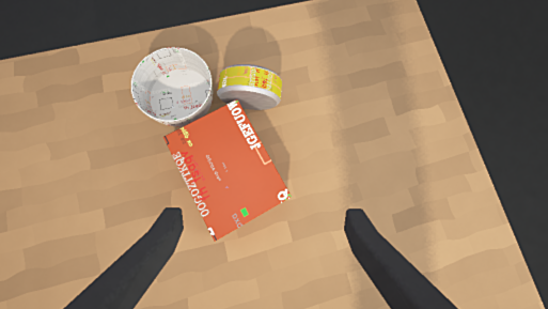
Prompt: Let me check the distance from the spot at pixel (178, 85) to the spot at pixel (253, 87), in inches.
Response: 5.6

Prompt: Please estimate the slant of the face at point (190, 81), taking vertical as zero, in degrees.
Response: 90

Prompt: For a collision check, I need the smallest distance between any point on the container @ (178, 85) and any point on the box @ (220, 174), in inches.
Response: 0.3

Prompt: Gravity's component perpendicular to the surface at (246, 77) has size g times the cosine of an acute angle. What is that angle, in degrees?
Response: 5

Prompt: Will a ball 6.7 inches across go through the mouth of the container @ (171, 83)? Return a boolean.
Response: false

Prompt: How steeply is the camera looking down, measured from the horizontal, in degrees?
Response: 80

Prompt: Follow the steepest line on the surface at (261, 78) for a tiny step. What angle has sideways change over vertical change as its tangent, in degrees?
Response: 70

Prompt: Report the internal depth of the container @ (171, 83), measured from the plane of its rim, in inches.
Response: 2.1

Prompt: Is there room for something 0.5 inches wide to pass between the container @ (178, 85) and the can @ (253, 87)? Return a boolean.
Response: false

